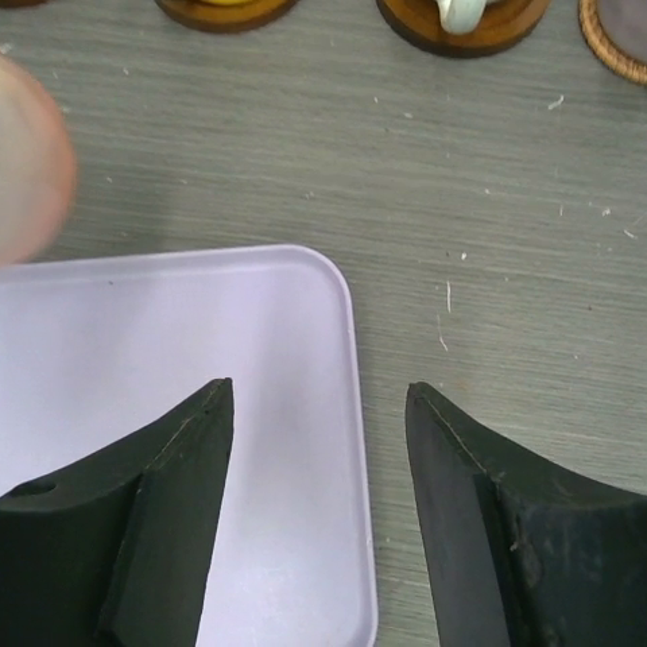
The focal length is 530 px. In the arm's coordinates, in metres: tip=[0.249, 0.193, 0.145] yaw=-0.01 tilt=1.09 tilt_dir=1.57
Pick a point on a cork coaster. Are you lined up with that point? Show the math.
Cork coaster: pixel (622, 64)
Going straight down, the gripper lands at: (328, 417)
Offset right in the image: about 0.174 m
Offset up in the image: about 0.203 m
Image right, in the arm's axes = (cos(yaw), sin(yaw)) = (cos(-0.01), sin(-0.01)) = (1.000, -0.010)
Image up, in the arm's axes = (-sin(yaw), cos(yaw)) = (0.010, 1.000)
Move = offset right * image right + offset up * image up = 0.174 * (1.000, -0.010) + 0.203 * (0.010, 1.000) = (0.176, 0.201) m
New position = tip + move = (0.249, 0.193) + (0.176, 0.201) = (0.425, 0.394) m
Length of the move = sqrt(0.176^2 + 0.201^2) = 0.267 m
Lined up (within 0.02 m)? 0.267 >= 0.02, so no
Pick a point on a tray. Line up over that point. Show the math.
Tray: pixel (28, 360)
Going straight down, the gripper lands at: (328, 417)
Offset right in the image: about -0.162 m
Offset up in the image: about 0.030 m
Image right, in the arm's axes = (cos(yaw), sin(yaw)) = (cos(-0.01), sin(-0.01)) = (1.000, -0.010)
Image up, in the arm's axes = (-sin(yaw), cos(yaw)) = (0.010, 1.000)
Move = offset right * image right + offset up * image up = -0.162 * (1.000, -0.010) + 0.030 * (0.010, 1.000) = (-0.162, 0.032) m
New position = tip + move = (0.249, 0.193) + (-0.162, 0.032) = (0.087, 0.225) m
Length of the move = sqrt((-0.162)^2 + 0.032^2) = 0.165 m
Lined up before moving (within 0.02 m)? 0.165 >= 0.02, so no
